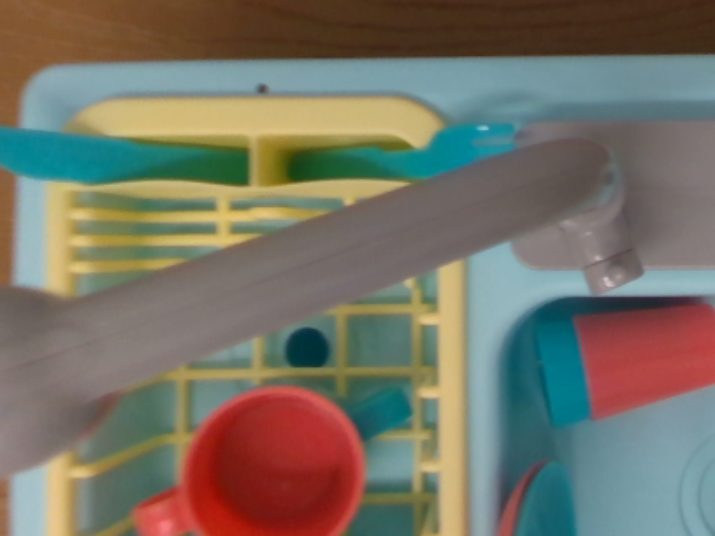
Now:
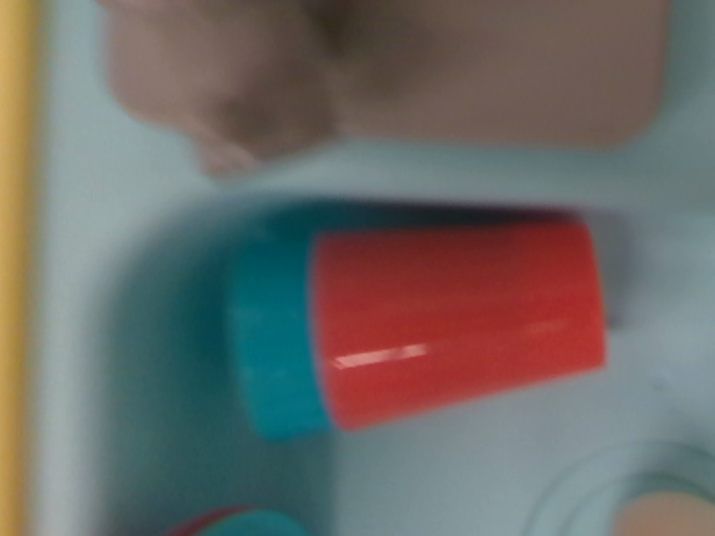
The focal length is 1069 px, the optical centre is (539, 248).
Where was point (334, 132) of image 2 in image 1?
[640, 272]
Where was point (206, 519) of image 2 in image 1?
[536, 464]
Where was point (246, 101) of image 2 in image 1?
[613, 263]
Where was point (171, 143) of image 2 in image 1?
[529, 277]
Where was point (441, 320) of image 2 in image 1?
[644, 357]
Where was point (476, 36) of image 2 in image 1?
[679, 223]
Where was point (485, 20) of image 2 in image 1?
[682, 216]
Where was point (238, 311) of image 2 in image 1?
[544, 358]
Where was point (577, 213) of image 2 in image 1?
[701, 298]
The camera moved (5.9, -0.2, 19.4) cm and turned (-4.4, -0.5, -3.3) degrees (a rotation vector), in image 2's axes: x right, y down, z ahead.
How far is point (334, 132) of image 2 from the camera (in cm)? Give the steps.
In image 1: (640, 272)
Lens distortion: small
Corrected for the turn = (640, 272) rotated by (4.4, 0.5, 3.3) degrees = (650, 196)
Disparity in x = 650 - 334 = 316 px
Pixels from centre = 650 - 539 = 111 px
Depth = (focal length * move right - pixels from centre * move ahead) / disparity = (1069 * 5.9 - 111 * 19.4) / 316 = (6307.1 - 2153.4) / 316 = 4153.7 / 316 = 13.1 cm
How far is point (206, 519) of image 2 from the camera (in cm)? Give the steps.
In image 1: (536, 464)
Lens distortion: small
Corrected for the turn = (536, 464) rotated by (4.4, 0.5, 3.3) degrees = (535, 379)
Disparity in x = 535 - 206 = 329 px
Pixels from centre = 535 - 539 = -4 px
Depth = (focal length * move right - pixels from centre * move ahead) / disparity = (1069 * 5.9 - (-4) * 19.4) / 329 = (6307.1 - (-77.6)) / 329 = 6384.7 / 329 = 19.4 cm
